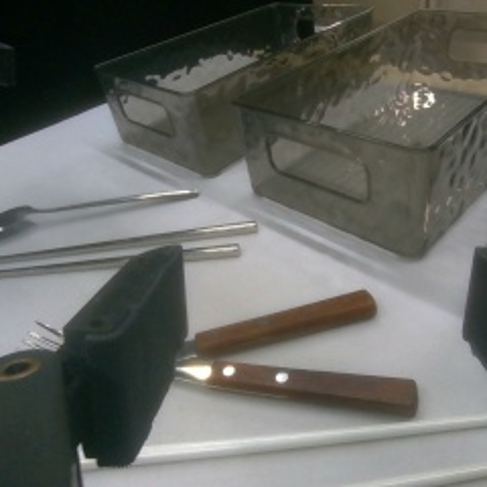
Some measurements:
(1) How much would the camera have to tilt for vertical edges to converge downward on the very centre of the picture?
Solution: about 52 degrees
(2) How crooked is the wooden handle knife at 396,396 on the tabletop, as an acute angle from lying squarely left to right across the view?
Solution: about 16 degrees
